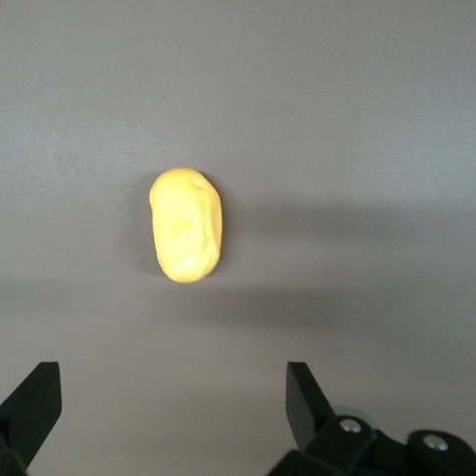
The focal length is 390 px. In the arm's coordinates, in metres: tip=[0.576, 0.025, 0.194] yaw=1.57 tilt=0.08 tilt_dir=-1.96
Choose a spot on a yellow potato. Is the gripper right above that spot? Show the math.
Yellow potato: at (182, 198)
Spot straight below the gripper: (202, 297)
Offset right in the image ≈ -0.010 m
Offset up in the image ≈ 0.087 m
Image right, in the arm's axes = (cos(yaw), sin(yaw)) = (cos(1.57), sin(1.57)) = (0.001, 1.000)
Image up, in the arm's axes = (-sin(yaw), cos(yaw)) = (-1.000, 0.001)
Move = offset right · image right + offset up · image up = -0.010 · (0.001, 1.000) + 0.087 · (-1.000, 0.001) = (-0.087, -0.010) m
New position = tip + move = (0.576, 0.025) + (-0.087, -0.010) = (0.489, 0.015) m
Length of the move = √((-0.087)² + (-0.010)²) = 0.088 m
Lined up (within 0.02 m)? 0.088 ≥ 0.02, so no
